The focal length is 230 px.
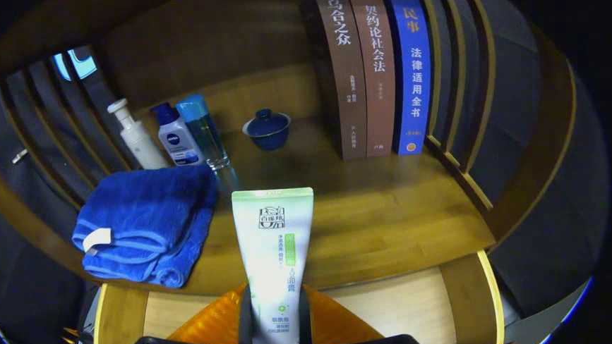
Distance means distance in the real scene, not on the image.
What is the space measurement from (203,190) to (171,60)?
28.9cm

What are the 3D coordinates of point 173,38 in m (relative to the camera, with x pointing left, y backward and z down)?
(0.216, -0.288, -0.280)

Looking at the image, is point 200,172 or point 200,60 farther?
point 200,60

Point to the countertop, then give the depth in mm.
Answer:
[385,213], 245 mm

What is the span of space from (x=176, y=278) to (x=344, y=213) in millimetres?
198

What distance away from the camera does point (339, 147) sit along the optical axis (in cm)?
33.0

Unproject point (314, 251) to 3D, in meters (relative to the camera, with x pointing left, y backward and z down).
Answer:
(-0.010, -0.219, 0.091)

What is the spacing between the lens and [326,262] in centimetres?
20.7

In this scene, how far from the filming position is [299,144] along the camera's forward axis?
37.4 centimetres

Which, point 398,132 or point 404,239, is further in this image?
point 398,132

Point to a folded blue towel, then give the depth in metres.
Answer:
(145, 224), 0.190 metres

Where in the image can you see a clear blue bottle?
(204, 133)

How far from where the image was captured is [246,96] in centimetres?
40.0

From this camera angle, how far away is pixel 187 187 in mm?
238

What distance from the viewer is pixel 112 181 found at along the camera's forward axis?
0.24 m

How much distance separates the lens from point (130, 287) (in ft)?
0.60

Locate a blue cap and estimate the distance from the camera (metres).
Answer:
(162, 114), 0.292 metres

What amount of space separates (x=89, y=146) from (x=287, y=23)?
0.40 metres

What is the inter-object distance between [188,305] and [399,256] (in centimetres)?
30.5

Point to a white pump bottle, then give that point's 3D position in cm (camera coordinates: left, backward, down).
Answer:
(135, 137), at (25.6, -28.2, -7.0)

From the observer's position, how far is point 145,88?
1.120 feet

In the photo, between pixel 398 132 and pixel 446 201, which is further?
pixel 398 132

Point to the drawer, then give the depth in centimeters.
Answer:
(406,305), 23.5 centimeters
